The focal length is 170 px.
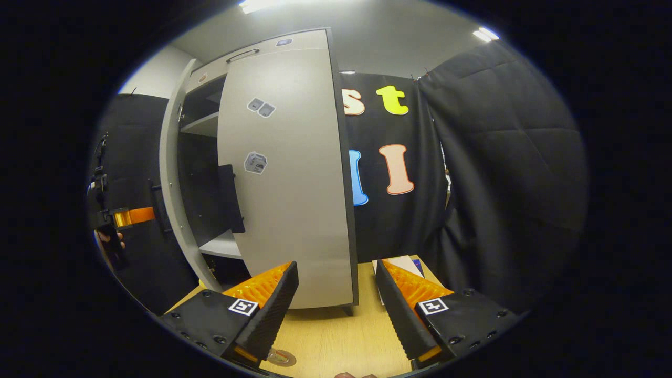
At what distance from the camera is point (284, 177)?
31.0 centimetres

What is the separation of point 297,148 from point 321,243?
23.0cm

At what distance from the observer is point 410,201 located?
876 mm

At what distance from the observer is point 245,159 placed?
29.8cm

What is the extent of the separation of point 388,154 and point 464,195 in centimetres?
48.7

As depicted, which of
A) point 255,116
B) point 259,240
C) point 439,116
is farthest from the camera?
point 439,116

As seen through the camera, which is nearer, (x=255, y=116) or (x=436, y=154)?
(x=255, y=116)

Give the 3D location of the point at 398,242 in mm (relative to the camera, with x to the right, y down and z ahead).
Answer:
(362, 338, 897)

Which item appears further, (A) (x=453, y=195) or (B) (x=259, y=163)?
(A) (x=453, y=195)

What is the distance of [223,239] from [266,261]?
0.288 meters

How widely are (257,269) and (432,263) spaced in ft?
3.531

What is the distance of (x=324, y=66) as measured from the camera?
26.4 centimetres

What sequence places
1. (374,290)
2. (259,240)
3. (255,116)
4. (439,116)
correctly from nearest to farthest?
(255,116) → (259,240) → (374,290) → (439,116)

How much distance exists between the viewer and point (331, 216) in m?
0.330

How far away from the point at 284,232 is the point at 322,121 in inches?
10.60

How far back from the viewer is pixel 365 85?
0.835 meters

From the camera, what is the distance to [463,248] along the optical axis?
0.670 meters

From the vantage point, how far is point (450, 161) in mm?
754

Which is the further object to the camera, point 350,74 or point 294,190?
point 350,74

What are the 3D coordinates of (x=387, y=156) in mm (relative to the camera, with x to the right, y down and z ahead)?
(272, -226, 856)

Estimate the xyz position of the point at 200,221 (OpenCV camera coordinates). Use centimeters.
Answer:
(-48.7, 11.6, 43.7)

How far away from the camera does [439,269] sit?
0.833 meters

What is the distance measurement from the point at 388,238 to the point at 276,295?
90.1 cm
